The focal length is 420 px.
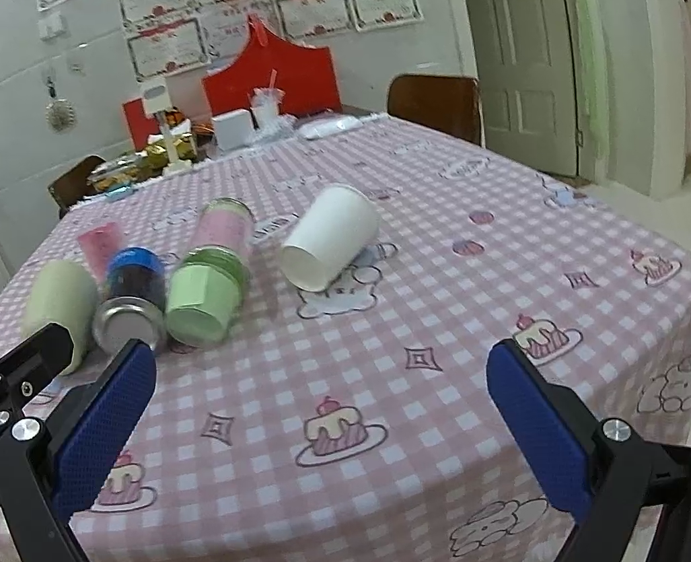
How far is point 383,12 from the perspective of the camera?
1315 mm

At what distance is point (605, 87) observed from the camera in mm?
1750

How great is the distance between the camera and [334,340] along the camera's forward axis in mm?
314

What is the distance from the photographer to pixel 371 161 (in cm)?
68.2

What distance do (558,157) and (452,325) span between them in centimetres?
236.8

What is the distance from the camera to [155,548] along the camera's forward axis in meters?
0.178

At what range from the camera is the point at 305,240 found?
1.153ft

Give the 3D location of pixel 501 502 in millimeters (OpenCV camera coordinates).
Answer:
(99, 143, 224)

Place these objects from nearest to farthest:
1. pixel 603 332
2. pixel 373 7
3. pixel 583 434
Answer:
1. pixel 583 434
2. pixel 603 332
3. pixel 373 7

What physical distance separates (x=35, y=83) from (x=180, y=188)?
0.958 m

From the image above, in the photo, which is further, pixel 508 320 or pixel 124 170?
pixel 124 170

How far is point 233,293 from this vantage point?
0.341 meters

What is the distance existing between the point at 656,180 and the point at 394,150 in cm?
189.9

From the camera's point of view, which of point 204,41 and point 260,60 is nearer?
point 260,60

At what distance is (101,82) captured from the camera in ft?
3.725

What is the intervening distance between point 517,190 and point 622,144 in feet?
6.620

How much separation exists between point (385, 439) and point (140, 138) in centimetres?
126.0

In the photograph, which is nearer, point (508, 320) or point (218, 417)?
point (218, 417)

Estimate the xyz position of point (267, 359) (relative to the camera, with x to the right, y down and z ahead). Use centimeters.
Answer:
(-5.8, 6.0, 30.8)

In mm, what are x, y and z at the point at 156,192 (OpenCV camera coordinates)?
(-394, -176, 787)

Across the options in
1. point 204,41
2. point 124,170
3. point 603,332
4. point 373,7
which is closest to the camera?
point 603,332

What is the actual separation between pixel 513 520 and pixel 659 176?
2.231m

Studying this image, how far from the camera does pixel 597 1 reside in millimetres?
1501
